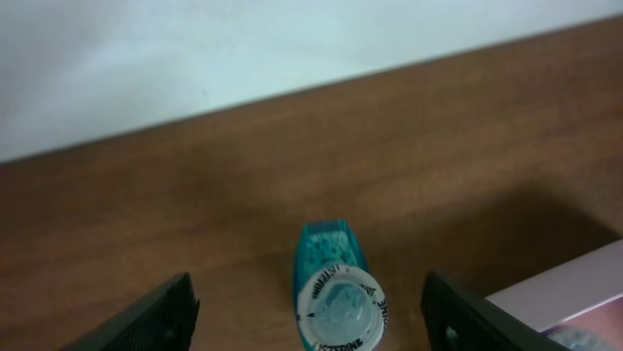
Query: Quick one: depth of point 206,218? Roughly is fine.
Result: Point 206,218 sits about 30 cm away.
Query: Tell me the distance from the camera to point 603,56. Roughly is fine.
Result: Roughly 35 cm.
Query: What distance separates point 588,195 from the camera? Roughly is fine.
Result: I'd estimate 30 cm.
Query: Determine whether point 353,214 is located at a distance greater than 50 cm from the camera.
Result: no
Query: point 367,319 further than 20 cm from cam
Result: no
